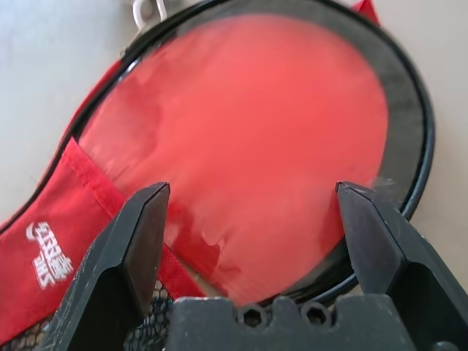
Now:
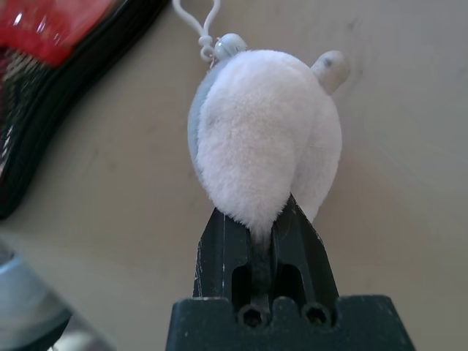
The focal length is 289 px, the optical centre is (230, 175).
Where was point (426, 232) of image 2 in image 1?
out of view
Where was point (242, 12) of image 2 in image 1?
out of view
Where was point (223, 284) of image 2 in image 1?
on the gripper
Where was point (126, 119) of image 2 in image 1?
out of view
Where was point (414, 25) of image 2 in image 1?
out of view
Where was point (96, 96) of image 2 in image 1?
out of view
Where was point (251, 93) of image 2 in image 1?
out of view
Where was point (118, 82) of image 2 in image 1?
out of view
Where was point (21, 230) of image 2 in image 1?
out of view
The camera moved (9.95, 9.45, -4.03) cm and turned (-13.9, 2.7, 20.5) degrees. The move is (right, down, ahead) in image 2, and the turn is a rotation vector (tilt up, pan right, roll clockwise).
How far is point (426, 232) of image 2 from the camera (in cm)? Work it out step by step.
Match in image 1: out of view, so can't triangulate
Estimated depth: about 12.1 cm
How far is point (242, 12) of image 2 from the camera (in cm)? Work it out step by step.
Match in image 1: out of view, so can't triangulate
Estimated depth: about 14.6 cm
